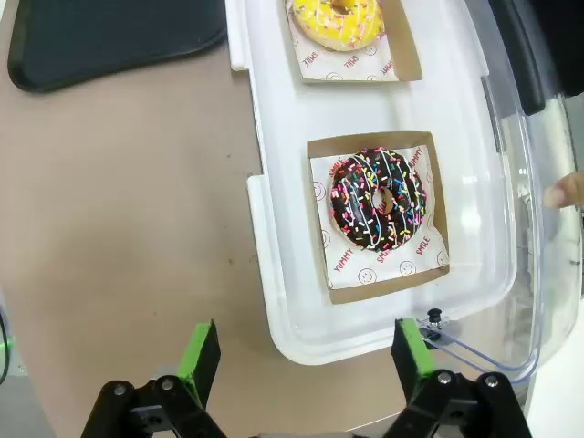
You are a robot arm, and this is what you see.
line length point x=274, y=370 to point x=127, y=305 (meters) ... 0.148
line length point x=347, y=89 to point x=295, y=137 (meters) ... 0.071
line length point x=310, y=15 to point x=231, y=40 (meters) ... 0.077
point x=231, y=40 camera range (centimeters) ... 25.6
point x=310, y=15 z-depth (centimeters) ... 26.0
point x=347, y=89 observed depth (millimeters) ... 295
